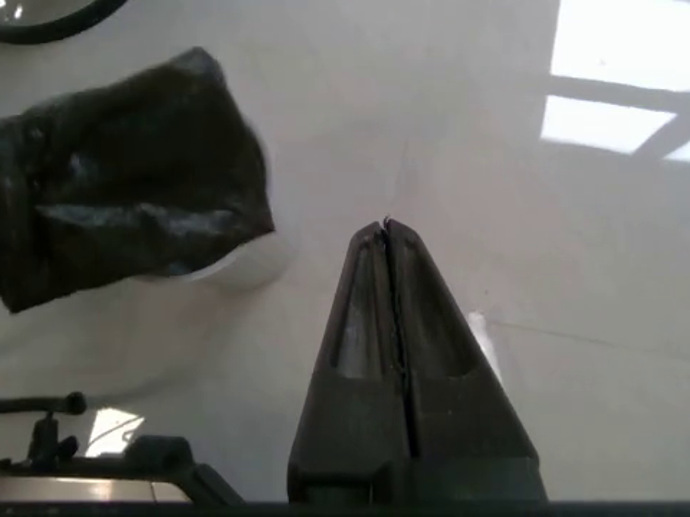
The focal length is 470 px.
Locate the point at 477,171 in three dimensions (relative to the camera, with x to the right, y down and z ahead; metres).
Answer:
(0.197, -0.128, 0.685)

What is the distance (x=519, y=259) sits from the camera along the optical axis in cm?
66.0

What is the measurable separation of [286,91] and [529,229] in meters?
0.43

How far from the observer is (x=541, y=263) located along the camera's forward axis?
0.66 meters

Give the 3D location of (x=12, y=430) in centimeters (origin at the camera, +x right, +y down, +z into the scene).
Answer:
(-49.2, 25.4, 69.2)

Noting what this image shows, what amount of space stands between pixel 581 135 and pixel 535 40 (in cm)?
16.9

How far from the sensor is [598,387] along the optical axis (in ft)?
2.02

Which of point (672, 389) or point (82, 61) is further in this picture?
point (82, 61)

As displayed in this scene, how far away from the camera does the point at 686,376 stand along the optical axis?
0.61m

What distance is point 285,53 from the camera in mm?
770

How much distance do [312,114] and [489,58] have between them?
288 mm

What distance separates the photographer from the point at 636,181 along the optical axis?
65.5 centimetres

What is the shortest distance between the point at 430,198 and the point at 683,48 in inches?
17.56

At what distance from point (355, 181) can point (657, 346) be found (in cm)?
47.7

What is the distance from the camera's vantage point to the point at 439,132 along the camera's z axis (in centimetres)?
70.6

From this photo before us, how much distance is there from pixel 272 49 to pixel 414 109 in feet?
0.86

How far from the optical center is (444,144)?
70.1 cm

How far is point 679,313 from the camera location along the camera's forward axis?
0.62 m

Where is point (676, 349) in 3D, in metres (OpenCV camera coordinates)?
(0.445, 0.122, 0.616)
